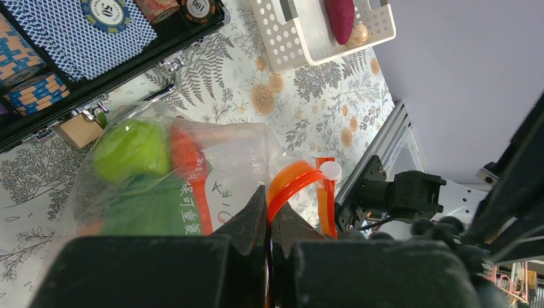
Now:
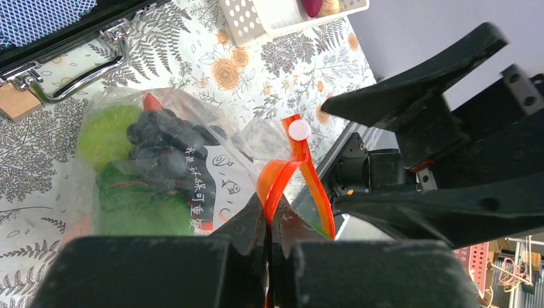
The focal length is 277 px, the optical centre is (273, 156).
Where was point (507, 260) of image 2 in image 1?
[503, 277]
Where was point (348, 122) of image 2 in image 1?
[368, 145]
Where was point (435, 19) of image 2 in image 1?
[457, 49]
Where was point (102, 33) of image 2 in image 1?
[161, 64]
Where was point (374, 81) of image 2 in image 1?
[392, 104]
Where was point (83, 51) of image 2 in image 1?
[138, 79]
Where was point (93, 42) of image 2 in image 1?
[149, 71]
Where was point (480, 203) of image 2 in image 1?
moved
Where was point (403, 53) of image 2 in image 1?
[422, 79]
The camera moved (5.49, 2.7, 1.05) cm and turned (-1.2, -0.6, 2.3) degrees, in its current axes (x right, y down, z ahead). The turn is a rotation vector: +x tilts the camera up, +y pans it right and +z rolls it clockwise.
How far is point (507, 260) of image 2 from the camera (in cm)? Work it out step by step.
Same point in image 1: (503, 277)
Lens distortion: small
Without the rotation = (503, 277) rotated by (1.2, 0.6, -2.3) degrees = (511, 262)
Parallax in x = 511 − 507 = 4 px, too small to triangulate
Depth by eye ≈ 328.8 cm
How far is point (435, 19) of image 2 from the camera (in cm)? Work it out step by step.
Same point in image 1: (457, 49)
Lens distortion: small
Without the rotation = (457, 49) rotated by (1.2, 0.6, -2.3) degrees = (458, 34)
Parallax in x = 458 − 435 = 23 px
Pixels from centre = 458 − 273 = 185 px
Depth = (focal length × move right − pixels from centre × move ahead) ÷ parallax = (277 × 5.49 − 185 × 1.05) ÷ 23 = (1520.73 − 194.25) ÷ 23 = 1326.48 ÷ 23 = 57.7 cm
